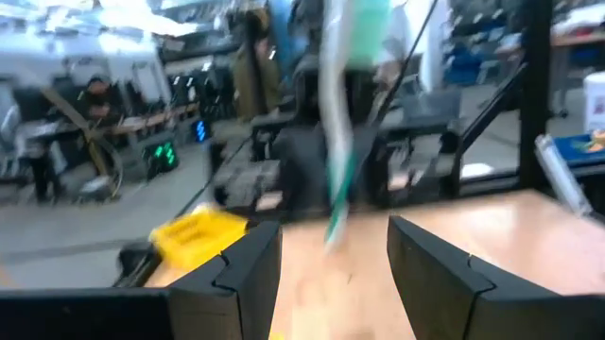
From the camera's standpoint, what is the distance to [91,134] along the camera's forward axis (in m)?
3.98

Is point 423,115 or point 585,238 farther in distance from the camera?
point 423,115

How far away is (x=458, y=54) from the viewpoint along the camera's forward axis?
4.84 m

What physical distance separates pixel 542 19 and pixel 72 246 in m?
3.44

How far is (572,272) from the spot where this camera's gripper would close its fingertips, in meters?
0.43

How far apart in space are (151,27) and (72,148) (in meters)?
2.08

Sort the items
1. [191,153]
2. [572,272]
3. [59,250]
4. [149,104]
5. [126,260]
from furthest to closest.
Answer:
[191,153], [149,104], [59,250], [126,260], [572,272]

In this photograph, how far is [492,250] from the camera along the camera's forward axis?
0.44m

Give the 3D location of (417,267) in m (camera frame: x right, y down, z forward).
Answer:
(0.030, 0.026, 0.082)

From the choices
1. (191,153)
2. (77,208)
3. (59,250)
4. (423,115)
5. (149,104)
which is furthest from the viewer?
(191,153)

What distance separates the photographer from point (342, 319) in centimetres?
36.6

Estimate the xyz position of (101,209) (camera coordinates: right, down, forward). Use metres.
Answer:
(-2.360, 0.420, 3.525)

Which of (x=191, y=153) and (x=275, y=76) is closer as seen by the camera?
(x=275, y=76)

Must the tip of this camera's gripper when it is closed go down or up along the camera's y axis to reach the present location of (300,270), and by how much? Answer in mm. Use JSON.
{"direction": "down", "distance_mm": 132}

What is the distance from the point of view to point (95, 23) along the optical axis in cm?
421.4

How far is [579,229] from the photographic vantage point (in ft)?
1.49

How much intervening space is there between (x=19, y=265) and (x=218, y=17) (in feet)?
13.26

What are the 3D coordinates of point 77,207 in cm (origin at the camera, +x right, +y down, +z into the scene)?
(-281.1, 42.3, 374.0)

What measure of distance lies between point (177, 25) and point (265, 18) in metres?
4.23

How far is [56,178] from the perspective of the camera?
3937 mm

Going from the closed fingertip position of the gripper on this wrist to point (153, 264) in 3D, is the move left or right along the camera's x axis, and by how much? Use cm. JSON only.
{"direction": "left", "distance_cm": 27.6}

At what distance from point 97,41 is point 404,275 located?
545.3 cm

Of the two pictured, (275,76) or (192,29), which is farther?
(192,29)

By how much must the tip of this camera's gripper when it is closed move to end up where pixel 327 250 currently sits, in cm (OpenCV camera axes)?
(2.8, 11.1, 40.3)

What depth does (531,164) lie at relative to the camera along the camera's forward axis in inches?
22.91

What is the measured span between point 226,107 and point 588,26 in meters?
4.98

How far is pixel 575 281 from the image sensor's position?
14.25 inches
